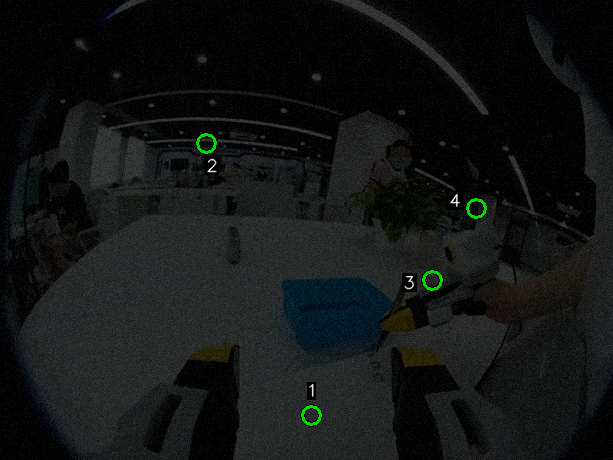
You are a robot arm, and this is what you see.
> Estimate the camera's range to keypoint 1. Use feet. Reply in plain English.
0.5 ft.
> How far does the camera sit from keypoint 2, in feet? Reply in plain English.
14.2 ft.
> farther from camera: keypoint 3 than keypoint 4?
no
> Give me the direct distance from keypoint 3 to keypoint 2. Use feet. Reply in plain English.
They're about 19.3 ft apart.
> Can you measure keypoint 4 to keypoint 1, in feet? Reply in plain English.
They're about 6.8 ft apart.
